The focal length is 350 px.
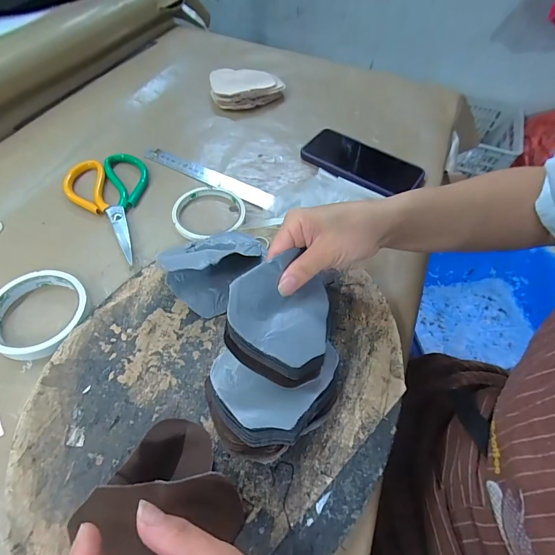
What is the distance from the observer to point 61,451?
0.868 feet

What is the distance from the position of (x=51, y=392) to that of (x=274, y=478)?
0.196 meters

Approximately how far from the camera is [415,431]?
0.386m

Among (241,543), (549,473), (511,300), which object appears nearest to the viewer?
(549,473)

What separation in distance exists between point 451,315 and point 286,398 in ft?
3.397

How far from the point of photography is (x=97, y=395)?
0.290m

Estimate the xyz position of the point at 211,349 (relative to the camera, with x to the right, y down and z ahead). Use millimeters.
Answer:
(-60, 66, 318)

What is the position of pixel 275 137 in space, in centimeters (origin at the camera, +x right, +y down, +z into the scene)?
(-0.3, -21.3, 52.8)

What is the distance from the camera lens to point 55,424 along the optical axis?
275 mm

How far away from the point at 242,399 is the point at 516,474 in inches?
7.57

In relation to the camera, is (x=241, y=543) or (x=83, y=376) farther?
(x=83, y=376)

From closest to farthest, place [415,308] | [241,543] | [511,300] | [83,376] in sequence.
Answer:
[241,543]
[83,376]
[415,308]
[511,300]

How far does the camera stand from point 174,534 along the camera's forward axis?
18.5cm

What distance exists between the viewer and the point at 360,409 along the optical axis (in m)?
0.294

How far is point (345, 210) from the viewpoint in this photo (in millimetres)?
300

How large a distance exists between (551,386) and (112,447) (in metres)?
0.320

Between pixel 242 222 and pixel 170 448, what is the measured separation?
250mm

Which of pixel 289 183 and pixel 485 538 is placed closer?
pixel 485 538

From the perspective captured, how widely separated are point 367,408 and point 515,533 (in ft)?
0.418

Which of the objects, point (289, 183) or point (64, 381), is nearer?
point (64, 381)

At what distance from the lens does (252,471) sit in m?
0.265

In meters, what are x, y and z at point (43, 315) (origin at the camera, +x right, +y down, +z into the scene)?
(-0.231, 0.037, 0.342)

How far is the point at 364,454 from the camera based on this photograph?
27.5cm
